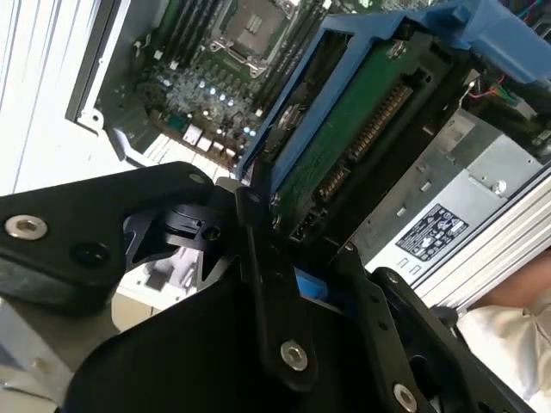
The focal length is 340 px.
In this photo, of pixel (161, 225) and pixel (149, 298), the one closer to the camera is pixel (161, 225).
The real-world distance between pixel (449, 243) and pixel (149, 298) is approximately five hundred fifty-three millimetres.
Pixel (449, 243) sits three hundred seventy-seven millimetres from the camera.
